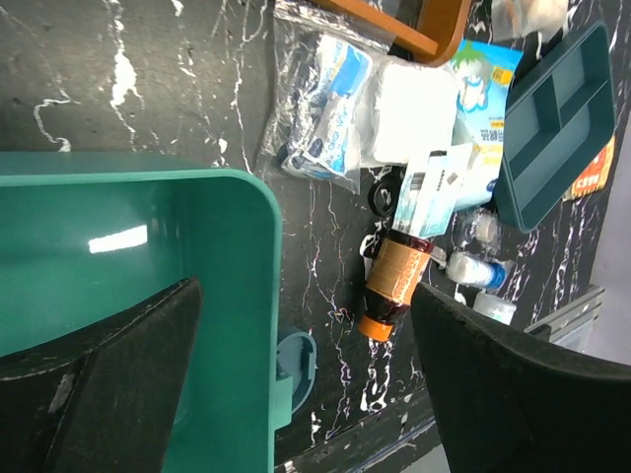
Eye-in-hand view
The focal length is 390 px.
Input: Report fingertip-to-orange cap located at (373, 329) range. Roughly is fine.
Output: ~0.21 m.
